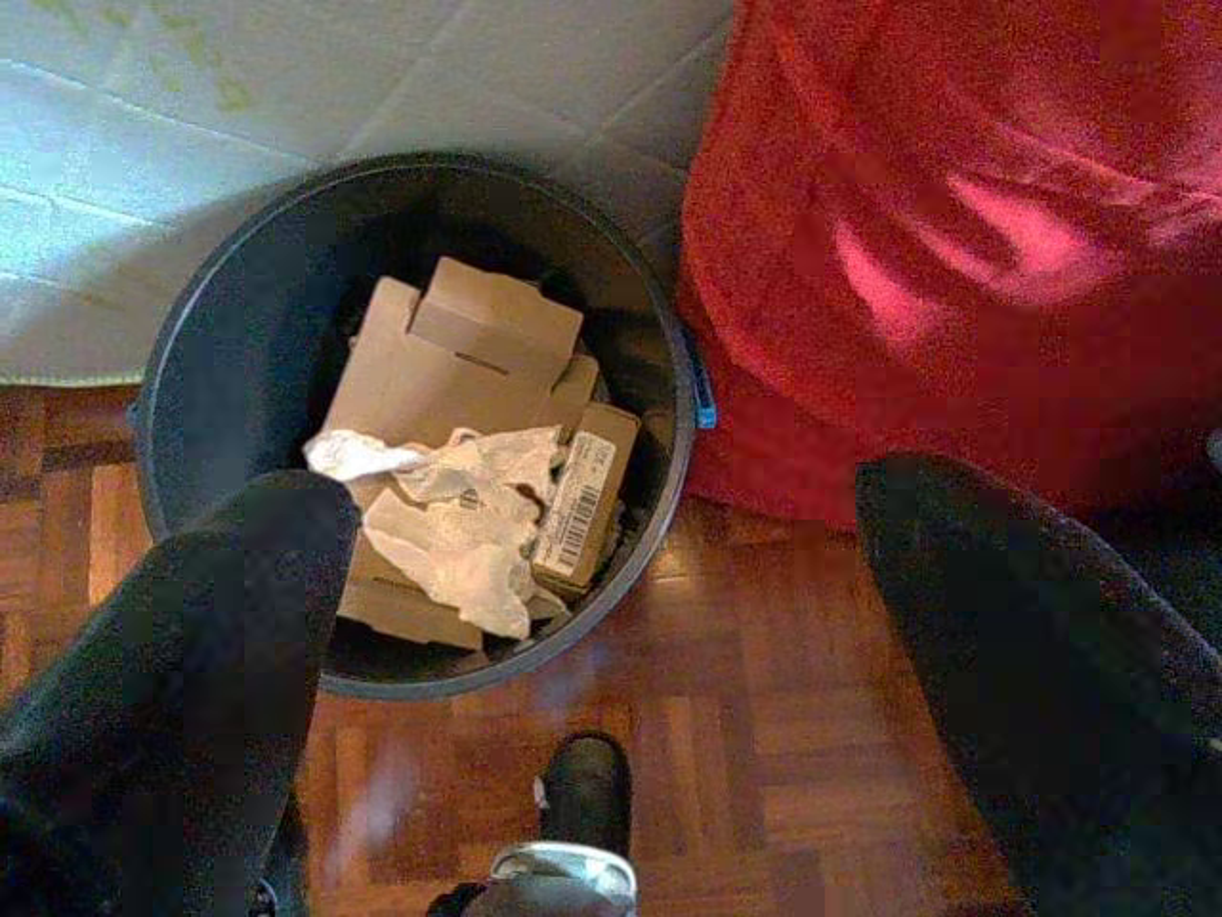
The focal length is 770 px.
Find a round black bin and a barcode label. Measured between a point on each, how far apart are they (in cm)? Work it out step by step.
Round black bin: at (252, 344), depth ≈ 48.7 cm
Barcode label: at (575, 507), depth ≈ 54.6 cm
Offset across the image ≈ 22.8 cm
Depth offset = 54.6 - 48.7 = 5.9 cm
Distance = √(offset across the image² + depth offset²) = √(22.8² + 5.9²) = 23.6 cm
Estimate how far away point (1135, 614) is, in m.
0.063
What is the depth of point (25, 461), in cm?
72.4
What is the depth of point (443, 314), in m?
0.526
